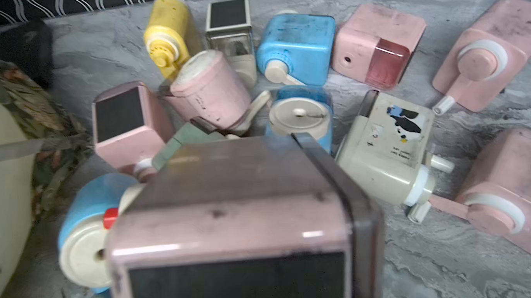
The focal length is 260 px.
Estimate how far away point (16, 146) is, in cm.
21.4
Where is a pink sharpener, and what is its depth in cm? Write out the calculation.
Location: (379, 36)
Opposite edges: (339, 29), (410, 57)
Apparent size = sqrt((410 - 339)^2 + (57 - 29)^2) = 76 px
True size: about 7.8 cm
Distance = focal length * true size / apparent size = 260 * 7.8 / 76 = 26.7 cm
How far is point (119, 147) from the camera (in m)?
0.229
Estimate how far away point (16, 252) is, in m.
0.211
